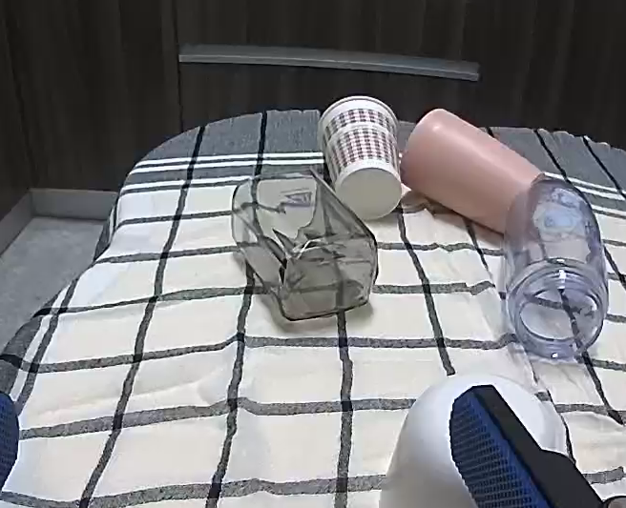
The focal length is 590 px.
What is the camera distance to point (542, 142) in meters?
0.624

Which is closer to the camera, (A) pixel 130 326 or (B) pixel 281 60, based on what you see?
(A) pixel 130 326

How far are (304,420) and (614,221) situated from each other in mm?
361

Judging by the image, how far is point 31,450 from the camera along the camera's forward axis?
10.10 inches

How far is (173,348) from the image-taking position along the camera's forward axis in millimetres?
330

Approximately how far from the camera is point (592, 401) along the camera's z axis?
0.309 metres

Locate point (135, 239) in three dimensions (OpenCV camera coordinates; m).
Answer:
(-0.131, -0.010, 0.422)

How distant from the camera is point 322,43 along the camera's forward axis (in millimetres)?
1072

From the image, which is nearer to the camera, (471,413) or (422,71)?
(471,413)

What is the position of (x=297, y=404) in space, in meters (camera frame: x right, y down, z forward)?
(-0.007, 0.079, 0.302)

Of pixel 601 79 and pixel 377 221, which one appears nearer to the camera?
pixel 377 221

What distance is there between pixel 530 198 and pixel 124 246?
29.1 centimetres

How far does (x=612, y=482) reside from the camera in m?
0.259

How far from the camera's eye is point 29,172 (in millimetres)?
1259

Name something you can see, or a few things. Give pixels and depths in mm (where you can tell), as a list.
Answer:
- smoky square glass (308, 244)
- clear blue-printed cup (556, 267)
- pink cup (464, 161): 448 mm
- checked cloth (222, 442): 276 mm
- floor (10, 290): 1101 mm
- white cup (430, 492): 206 mm

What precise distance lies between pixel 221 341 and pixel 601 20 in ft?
3.409

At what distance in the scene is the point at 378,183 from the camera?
1.464ft

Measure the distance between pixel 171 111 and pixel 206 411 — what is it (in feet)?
3.218
